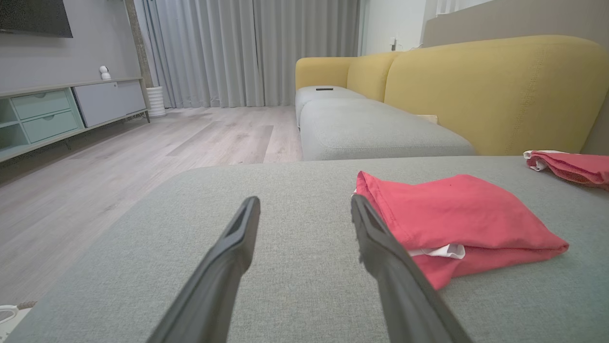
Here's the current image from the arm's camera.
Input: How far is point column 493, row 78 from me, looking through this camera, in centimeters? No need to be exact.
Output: 77 centimeters.
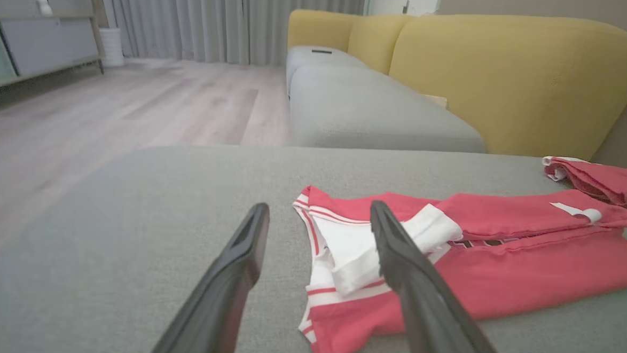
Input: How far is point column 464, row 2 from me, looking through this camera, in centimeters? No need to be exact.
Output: 144 centimeters.
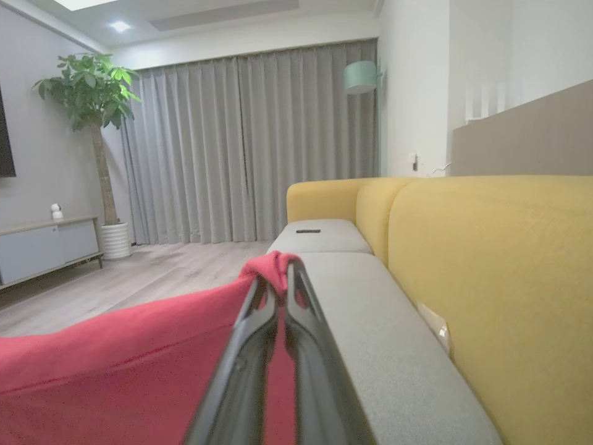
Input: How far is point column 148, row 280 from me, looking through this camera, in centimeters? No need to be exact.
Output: 231 centimeters.
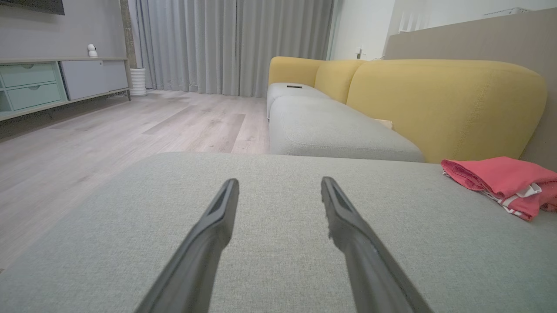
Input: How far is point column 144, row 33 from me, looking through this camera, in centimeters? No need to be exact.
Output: 327 centimeters.
